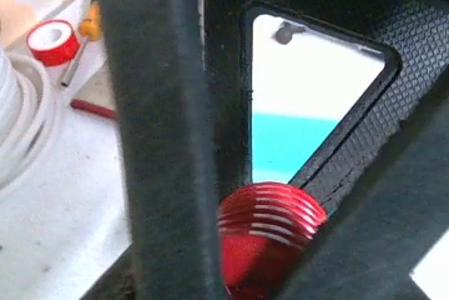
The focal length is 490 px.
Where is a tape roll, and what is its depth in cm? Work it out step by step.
Position in the image: (53, 41)
Edge pixels: (31, 52), (73, 33)
Apparent size = √((73 − 31)² + (52 − 33)²) = 46 px
Physical size ≈ 4.8 cm
Depth = focal length × physical size ÷ apparent size = 490 × 4.8 ÷ 46 = 51.1 cm
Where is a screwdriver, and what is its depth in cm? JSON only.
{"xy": [89, 35], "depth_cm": 54.9}
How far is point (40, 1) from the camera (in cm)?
60.8
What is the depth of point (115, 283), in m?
0.07
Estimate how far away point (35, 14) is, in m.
0.59
